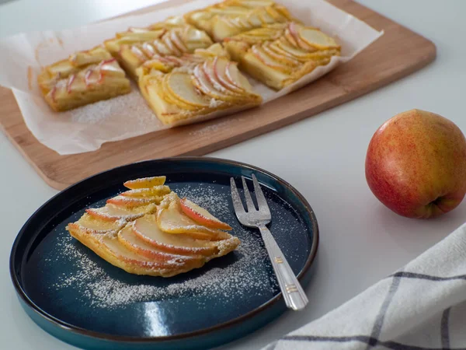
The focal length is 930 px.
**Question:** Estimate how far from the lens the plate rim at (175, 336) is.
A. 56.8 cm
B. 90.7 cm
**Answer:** A

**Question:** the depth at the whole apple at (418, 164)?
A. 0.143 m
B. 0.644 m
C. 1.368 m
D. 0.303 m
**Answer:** B

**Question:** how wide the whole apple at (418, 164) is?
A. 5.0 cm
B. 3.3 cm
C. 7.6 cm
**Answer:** C

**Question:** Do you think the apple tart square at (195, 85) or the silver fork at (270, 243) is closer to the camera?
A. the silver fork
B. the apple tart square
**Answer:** A

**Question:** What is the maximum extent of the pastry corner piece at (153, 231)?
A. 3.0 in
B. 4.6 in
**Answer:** B

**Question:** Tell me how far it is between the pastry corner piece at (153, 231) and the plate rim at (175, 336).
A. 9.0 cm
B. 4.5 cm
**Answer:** A

